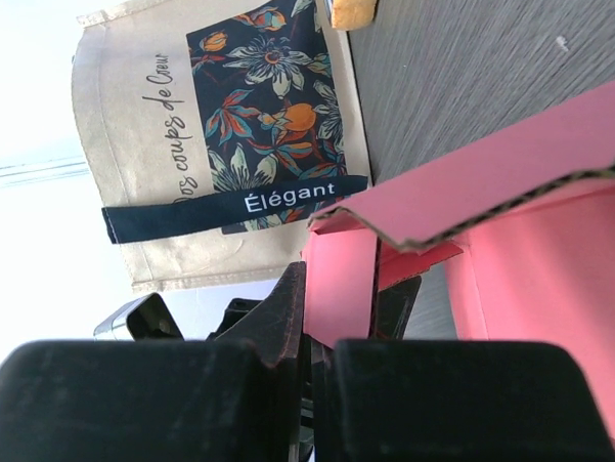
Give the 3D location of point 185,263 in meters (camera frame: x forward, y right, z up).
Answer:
(0.404, -0.122, -0.033)

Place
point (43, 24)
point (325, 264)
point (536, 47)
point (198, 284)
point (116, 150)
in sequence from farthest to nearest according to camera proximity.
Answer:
point (43, 24) → point (198, 284) → point (116, 150) → point (536, 47) → point (325, 264)

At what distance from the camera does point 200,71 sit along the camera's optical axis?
366 millimetres

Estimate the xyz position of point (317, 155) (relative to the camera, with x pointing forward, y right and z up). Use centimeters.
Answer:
(39.8, 1.0, 7.5)

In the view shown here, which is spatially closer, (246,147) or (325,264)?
(325,264)

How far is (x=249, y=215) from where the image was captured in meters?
0.385

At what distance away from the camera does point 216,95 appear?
358 mm

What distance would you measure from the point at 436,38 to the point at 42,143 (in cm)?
88.8

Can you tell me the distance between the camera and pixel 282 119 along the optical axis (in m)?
0.375

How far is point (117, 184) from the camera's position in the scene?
365mm

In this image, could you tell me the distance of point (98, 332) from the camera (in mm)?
226

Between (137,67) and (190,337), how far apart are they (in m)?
0.545

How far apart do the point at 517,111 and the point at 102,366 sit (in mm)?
160

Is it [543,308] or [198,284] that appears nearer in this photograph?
[543,308]

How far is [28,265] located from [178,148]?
702 millimetres

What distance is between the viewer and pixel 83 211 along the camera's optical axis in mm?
854

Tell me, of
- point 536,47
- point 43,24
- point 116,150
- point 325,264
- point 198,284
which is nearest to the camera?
point 325,264

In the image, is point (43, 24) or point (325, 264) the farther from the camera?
point (43, 24)

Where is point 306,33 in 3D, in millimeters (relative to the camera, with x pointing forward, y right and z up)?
(380, -1, 189)

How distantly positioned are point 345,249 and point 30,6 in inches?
37.97

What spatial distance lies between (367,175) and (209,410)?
374 mm

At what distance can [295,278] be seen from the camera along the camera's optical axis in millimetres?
128

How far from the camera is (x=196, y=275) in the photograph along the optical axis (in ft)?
1.343
